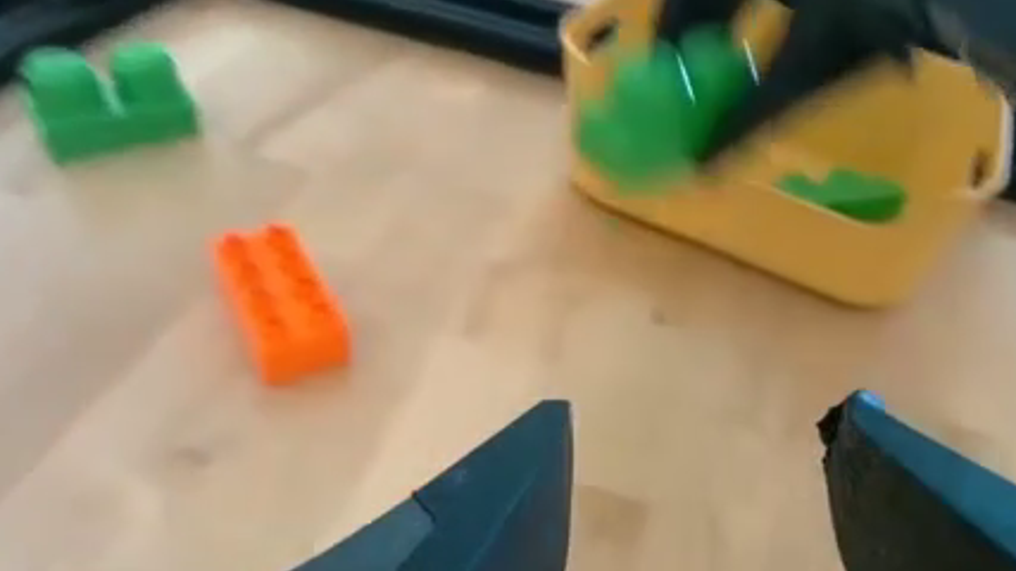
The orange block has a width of 3.2 centimeters.
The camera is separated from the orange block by 28.2 centimeters.
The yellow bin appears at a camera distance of 40.6 centimeters.
